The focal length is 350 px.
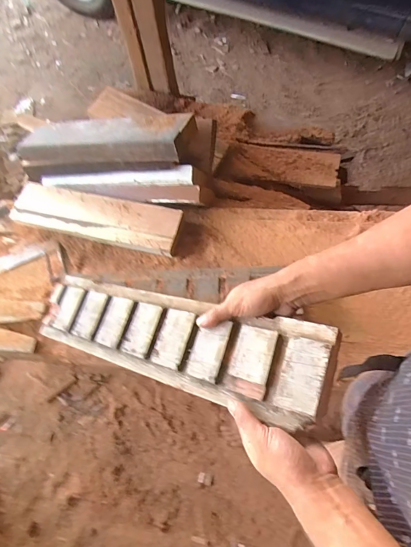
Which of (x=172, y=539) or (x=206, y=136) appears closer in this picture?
(x=206, y=136)

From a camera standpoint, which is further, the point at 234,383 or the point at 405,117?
the point at 405,117

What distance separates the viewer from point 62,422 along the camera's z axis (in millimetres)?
1304

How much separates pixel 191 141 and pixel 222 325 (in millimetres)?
572

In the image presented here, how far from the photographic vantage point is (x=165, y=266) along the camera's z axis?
0.83 meters

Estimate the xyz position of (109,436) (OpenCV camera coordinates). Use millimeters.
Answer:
(-350, 596, 1271)

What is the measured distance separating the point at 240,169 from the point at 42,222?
55.2 cm

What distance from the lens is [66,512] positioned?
1185 millimetres

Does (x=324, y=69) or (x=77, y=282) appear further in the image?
(x=324, y=69)

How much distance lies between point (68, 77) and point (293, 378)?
2443 mm

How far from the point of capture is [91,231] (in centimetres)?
84.1

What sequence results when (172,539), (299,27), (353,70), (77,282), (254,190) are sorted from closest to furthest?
(77,282) → (254,190) → (172,539) → (299,27) → (353,70)

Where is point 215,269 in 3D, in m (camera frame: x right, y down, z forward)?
(0.022, -0.009, 0.770)

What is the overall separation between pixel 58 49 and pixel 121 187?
6.434 ft

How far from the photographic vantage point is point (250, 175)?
3.280 ft

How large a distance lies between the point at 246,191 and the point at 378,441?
0.74 metres

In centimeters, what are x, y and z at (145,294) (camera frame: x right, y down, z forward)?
(-10.4, 3.6, 61.0)

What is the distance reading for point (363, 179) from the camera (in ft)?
6.03

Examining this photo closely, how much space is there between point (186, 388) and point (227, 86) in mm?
2095

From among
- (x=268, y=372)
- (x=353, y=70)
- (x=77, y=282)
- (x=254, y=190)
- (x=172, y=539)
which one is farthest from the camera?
(x=353, y=70)

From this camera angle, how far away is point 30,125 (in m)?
1.14

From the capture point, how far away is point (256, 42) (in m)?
2.19

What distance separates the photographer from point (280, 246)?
82.8cm
